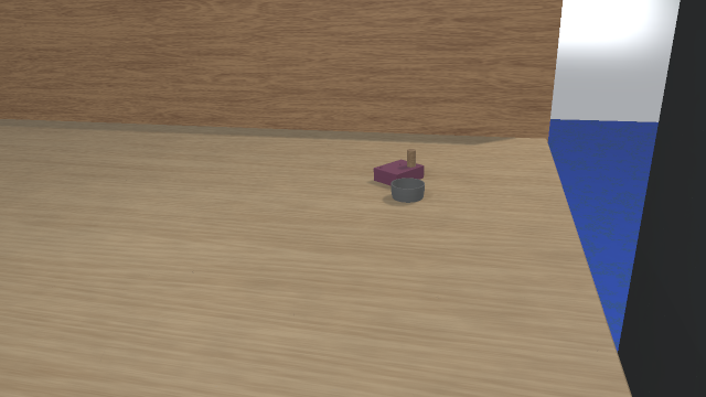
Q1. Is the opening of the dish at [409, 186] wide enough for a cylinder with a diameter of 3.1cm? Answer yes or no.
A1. Yes

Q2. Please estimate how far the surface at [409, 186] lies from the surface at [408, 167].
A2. 7.0cm

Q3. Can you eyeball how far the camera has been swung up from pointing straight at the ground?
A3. 69 deg

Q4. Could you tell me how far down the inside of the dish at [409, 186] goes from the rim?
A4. 1.9cm

